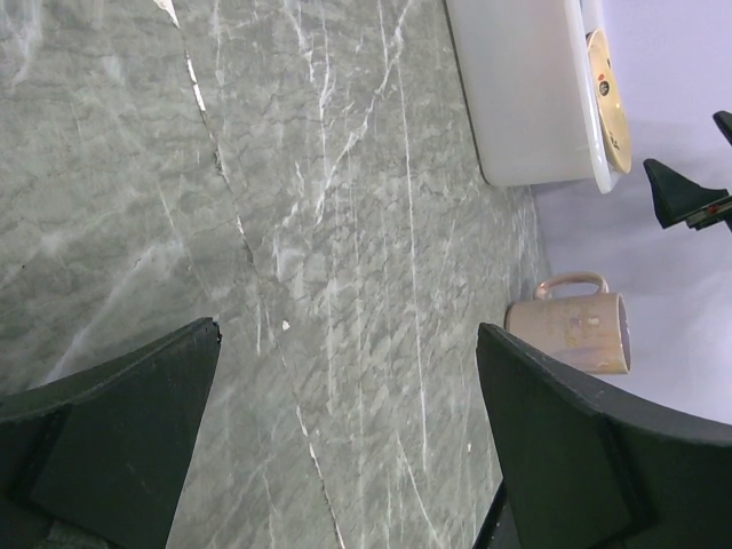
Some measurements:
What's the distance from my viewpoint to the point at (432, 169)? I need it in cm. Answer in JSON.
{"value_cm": 40.4}

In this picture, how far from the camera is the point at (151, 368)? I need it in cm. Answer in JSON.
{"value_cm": 10.3}

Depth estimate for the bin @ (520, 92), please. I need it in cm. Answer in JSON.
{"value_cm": 45.4}

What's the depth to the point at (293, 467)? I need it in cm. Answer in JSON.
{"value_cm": 22.7}

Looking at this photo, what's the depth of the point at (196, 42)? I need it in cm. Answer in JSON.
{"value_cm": 20.9}

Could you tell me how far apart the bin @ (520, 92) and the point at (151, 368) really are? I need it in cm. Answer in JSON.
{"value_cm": 46.0}

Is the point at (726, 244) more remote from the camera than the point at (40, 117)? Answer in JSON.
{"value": true}

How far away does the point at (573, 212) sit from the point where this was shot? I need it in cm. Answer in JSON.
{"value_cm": 73.5}

